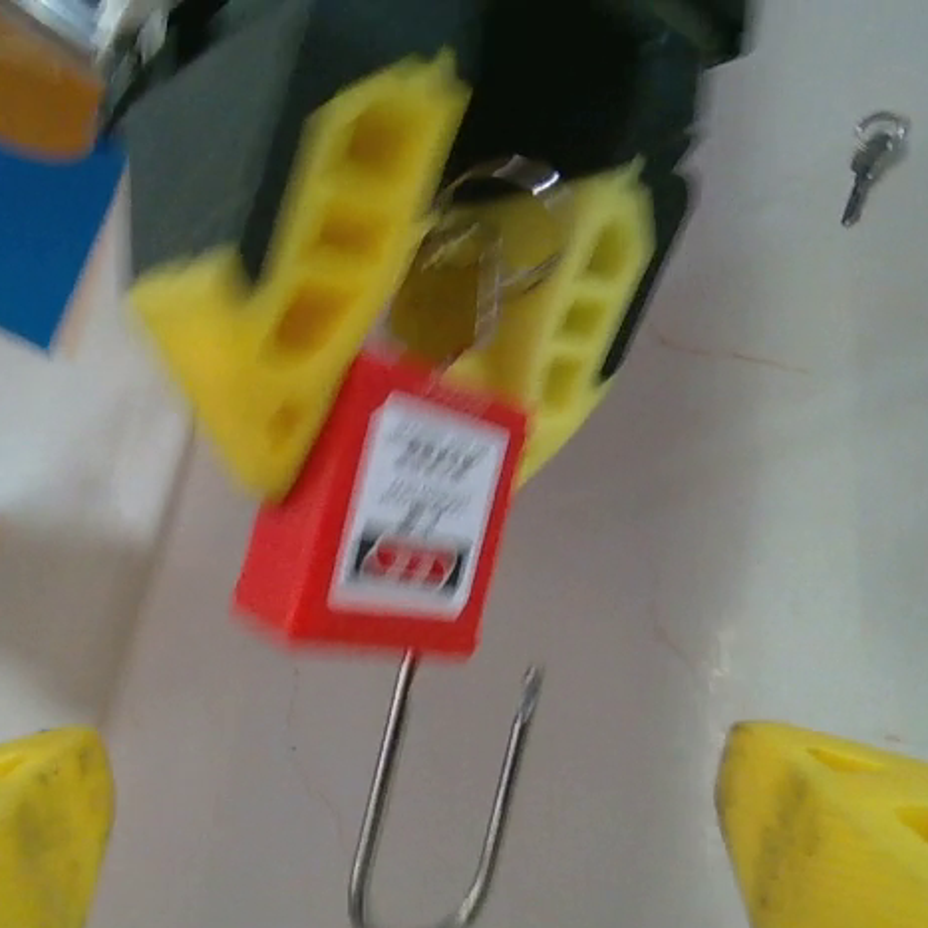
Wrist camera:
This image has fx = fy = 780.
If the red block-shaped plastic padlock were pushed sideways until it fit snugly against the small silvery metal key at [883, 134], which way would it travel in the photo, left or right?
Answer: right
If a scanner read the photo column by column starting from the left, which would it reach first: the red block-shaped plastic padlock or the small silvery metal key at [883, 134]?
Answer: the red block-shaped plastic padlock
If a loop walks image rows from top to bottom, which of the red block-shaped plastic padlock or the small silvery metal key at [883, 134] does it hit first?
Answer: the small silvery metal key
